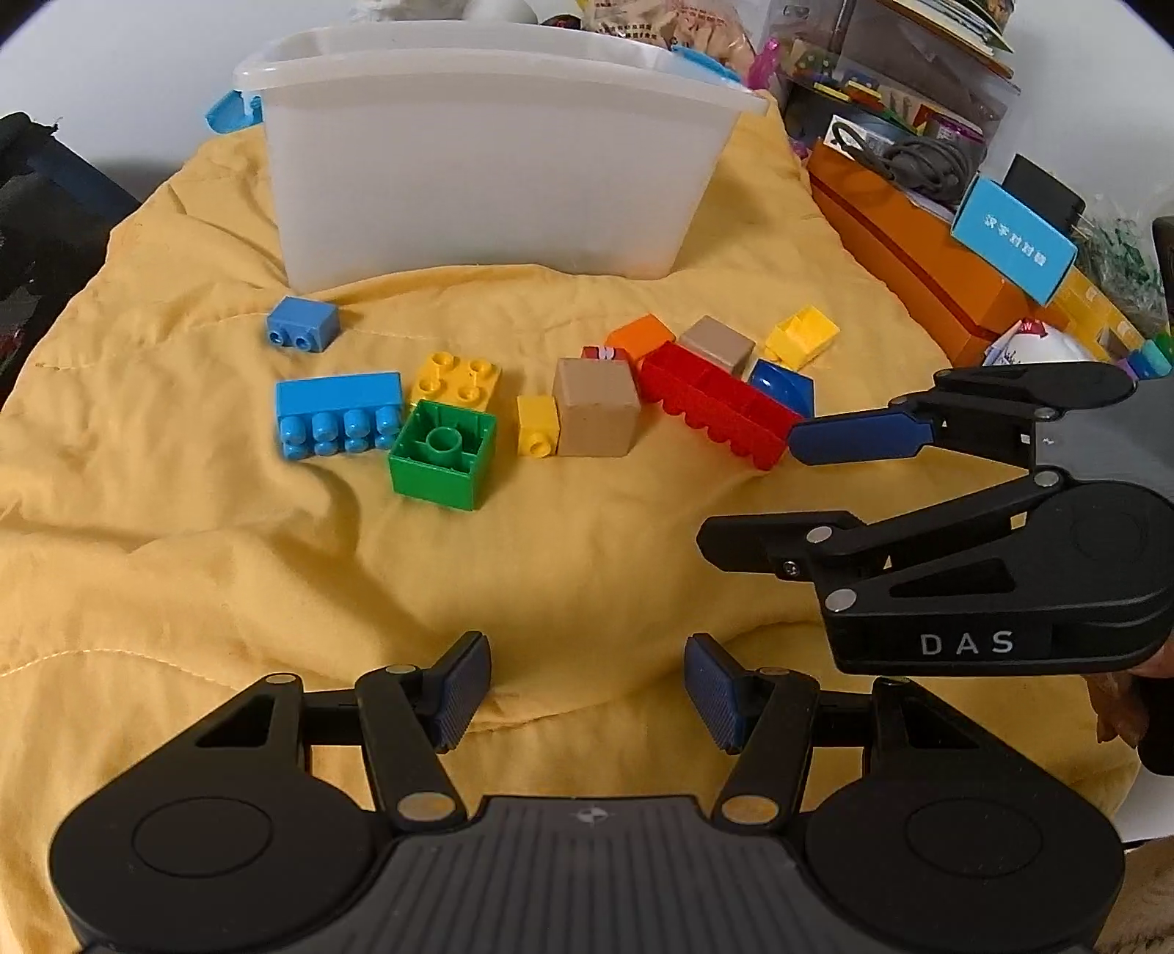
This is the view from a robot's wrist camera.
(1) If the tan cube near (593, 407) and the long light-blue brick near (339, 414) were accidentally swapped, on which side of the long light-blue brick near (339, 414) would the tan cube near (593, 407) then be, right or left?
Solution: Left.
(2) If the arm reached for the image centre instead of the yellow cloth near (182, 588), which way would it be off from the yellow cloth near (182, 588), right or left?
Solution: Right.
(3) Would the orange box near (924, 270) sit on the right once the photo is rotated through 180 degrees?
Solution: No.
